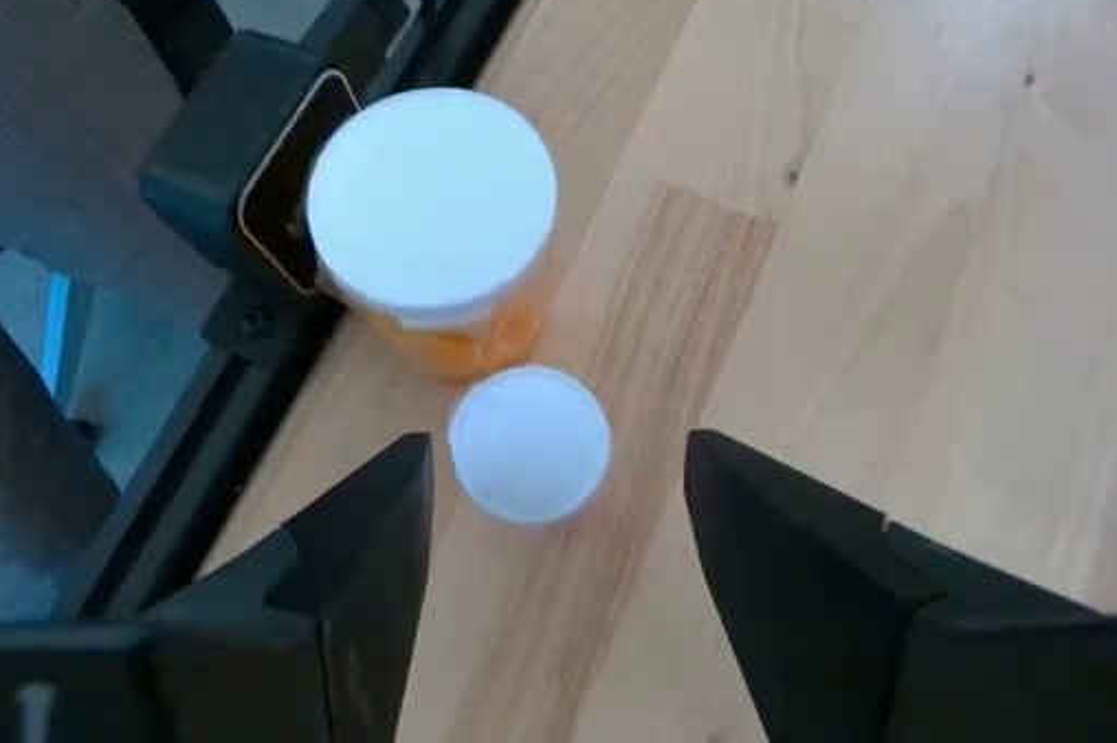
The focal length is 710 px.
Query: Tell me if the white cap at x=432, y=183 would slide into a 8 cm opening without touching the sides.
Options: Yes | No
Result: Yes
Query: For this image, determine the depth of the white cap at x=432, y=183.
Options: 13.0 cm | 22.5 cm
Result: 13.0 cm
